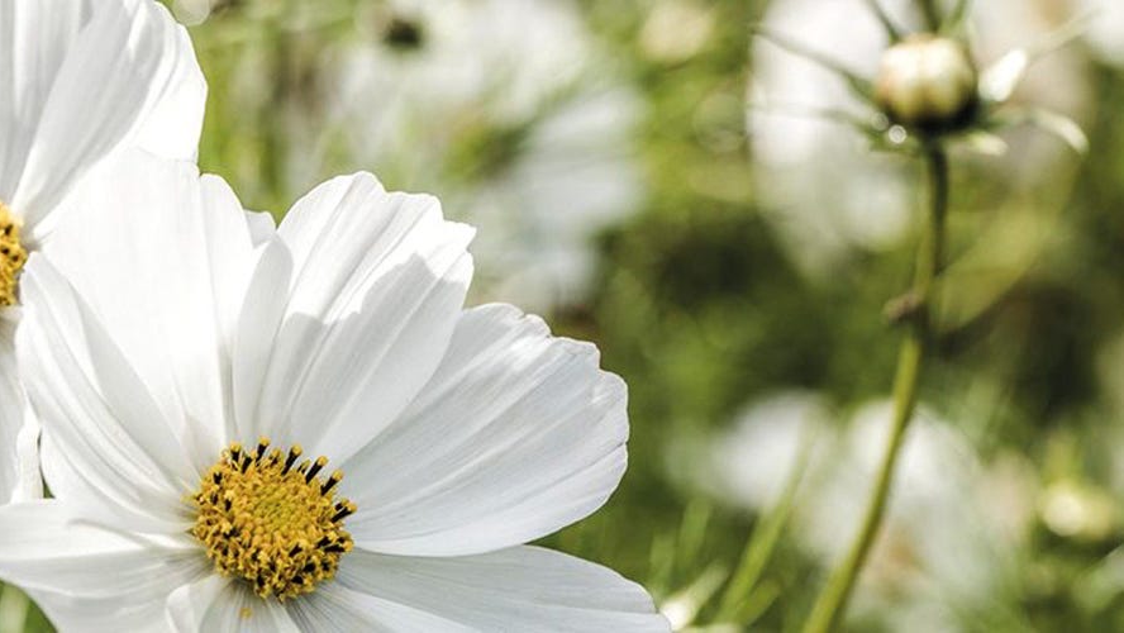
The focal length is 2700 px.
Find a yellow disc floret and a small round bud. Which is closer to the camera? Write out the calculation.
Yellow disc floret: at (272, 519), depth ≈ 25.0 cm
Small round bud: at (928, 84), depth ≈ 28.8 cm
Comparison: 25.0 < 28.8
Answer: yellow disc floret
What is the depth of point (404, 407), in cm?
24.9
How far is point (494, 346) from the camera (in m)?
0.250
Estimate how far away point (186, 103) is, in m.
0.249
